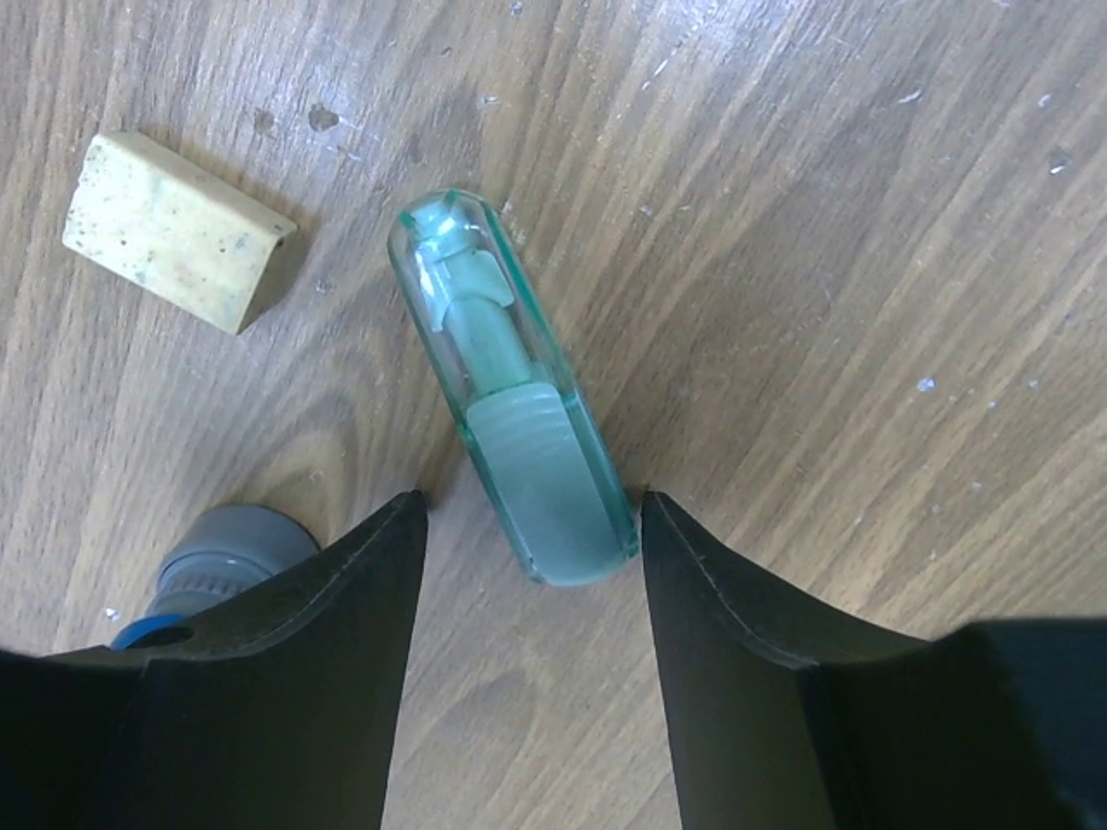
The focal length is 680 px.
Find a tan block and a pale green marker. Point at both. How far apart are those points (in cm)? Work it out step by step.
Tan block: at (173, 229), depth ≈ 11.5 cm
Pale green marker: at (509, 388), depth ≈ 12.5 cm
Offset across the image ≈ 6.3 cm
Depth offset = 12.5 − 11.5 = 1.0 cm
Distance = √(offset across the image² + depth offset²) = √(6.3² + 1.0²) = 6.4 cm
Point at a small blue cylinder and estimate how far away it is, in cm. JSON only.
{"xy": [217, 561], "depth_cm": 14.0}
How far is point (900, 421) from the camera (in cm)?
14.4
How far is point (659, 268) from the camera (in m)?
0.130
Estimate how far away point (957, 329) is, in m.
0.134
